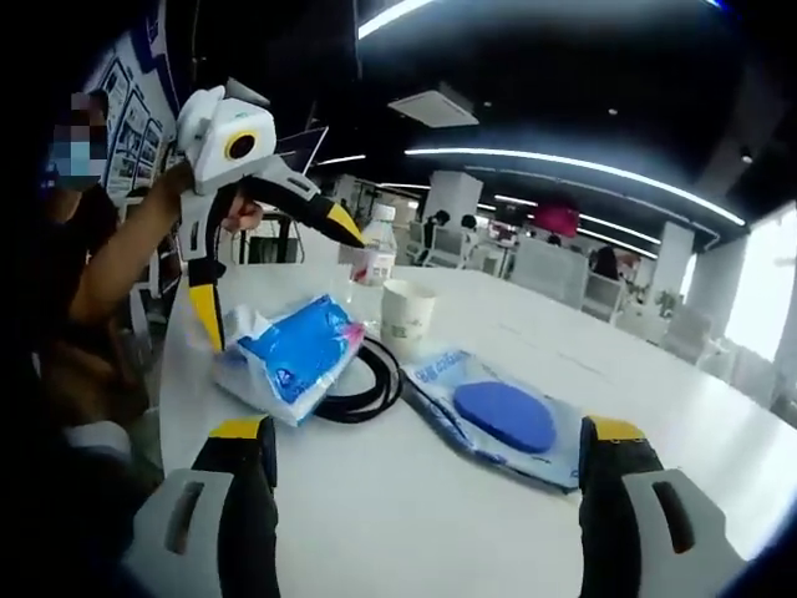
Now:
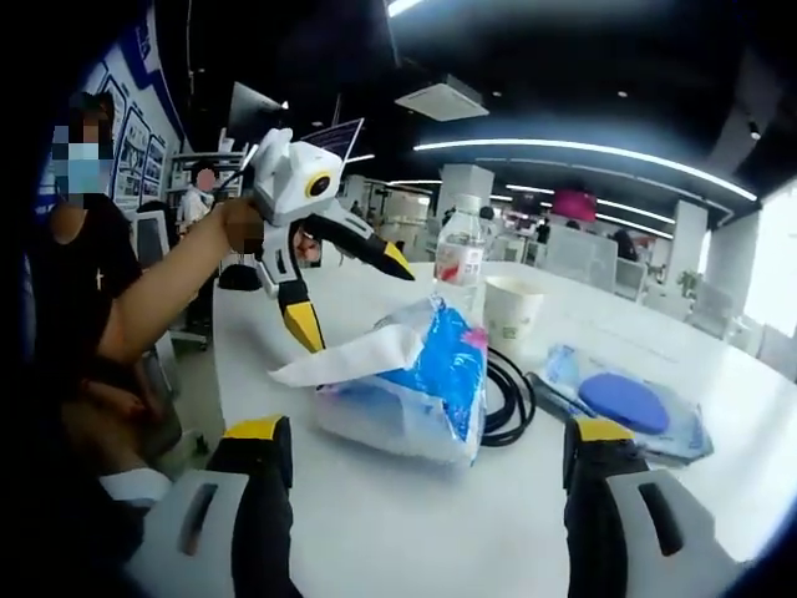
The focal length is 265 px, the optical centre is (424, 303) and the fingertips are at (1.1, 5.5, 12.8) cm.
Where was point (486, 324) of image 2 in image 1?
[380, 321]
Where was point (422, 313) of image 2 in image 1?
[304, 304]
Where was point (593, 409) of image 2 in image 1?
[459, 412]
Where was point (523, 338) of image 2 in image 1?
[415, 338]
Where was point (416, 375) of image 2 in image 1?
[262, 346]
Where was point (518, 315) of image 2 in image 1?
[406, 316]
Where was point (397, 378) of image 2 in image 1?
[248, 345]
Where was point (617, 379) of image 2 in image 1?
[506, 389]
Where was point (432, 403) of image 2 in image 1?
[263, 366]
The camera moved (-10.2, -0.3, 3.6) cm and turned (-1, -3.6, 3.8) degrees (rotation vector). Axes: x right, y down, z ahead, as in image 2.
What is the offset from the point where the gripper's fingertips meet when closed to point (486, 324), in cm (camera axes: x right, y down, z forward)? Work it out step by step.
Match in image 1: (380, 321)
Lens distortion: small
Corrected for the turn = (380, 321) rotated by (1, 3.6, -3.8) degrees = (398, 319)
Disparity in x = 398 - 486 = -88 px
Pixels from centre = 398 - 424 = -26 px
Depth = (focal length · move right - pixels from centre · move ahead) / disparity = (265 · (-10.2) - (-26) · 3.6) / (-88) = (-2703 - (-93.6)) / (-88) = -2609.4 / (-88) = 29.7 cm
Right of the camera ≈ 7.1 cm
Down from the camera ≈ 2.5 cm
Offset = (right, down, depth) - fingertips = (7.1, 2.5, 29.7) - (1.1, 5.5, 12.8) = (6.0, -3.0, 16.9) cm
Between the fingers? no
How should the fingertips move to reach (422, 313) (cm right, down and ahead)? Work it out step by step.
Match in image 1: (304, 304)
Lens distortion: too large to triangulate
Depth ≈ 20.2 cm
Right of the camera = (x - centre x) · depth / focal length = (422 - 424) · 20.2 / 265 = -0.2 cm
Down from the camera = (y - centre y) · depth / focal length = (313 - 303) · 20.2 / 265 = 0.8 cm
Offset = (right, down, depth) - fingertips = (-0.2, 0.8, 20.2) - (1.1, 5.5, 12.8) = (-1.3, -4.7, 7.4) cm
Between the fingers? no
